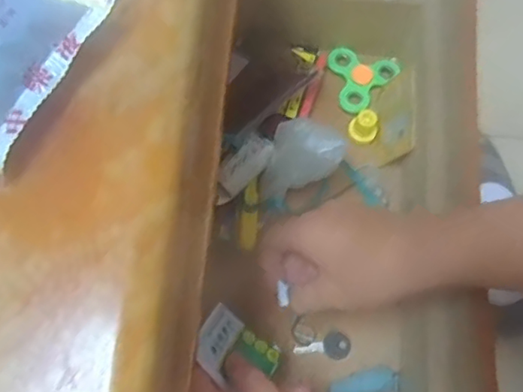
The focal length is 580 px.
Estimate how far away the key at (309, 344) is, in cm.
48.4
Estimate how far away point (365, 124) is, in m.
0.519
